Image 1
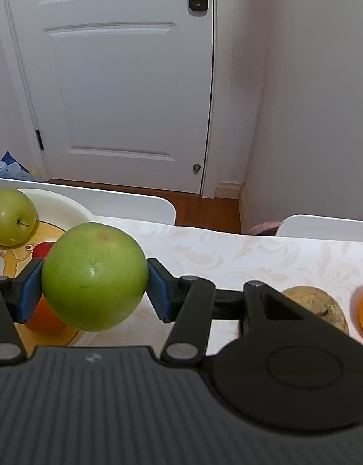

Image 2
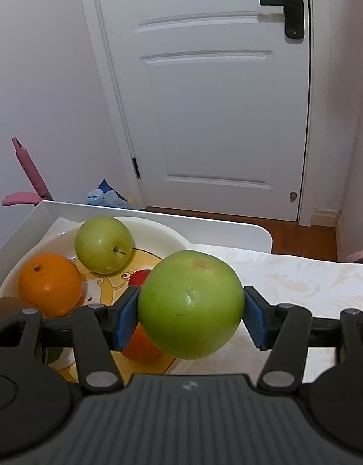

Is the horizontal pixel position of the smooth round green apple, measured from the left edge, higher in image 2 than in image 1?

yes

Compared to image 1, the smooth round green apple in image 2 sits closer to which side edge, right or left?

right

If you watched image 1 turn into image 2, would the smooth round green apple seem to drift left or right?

right

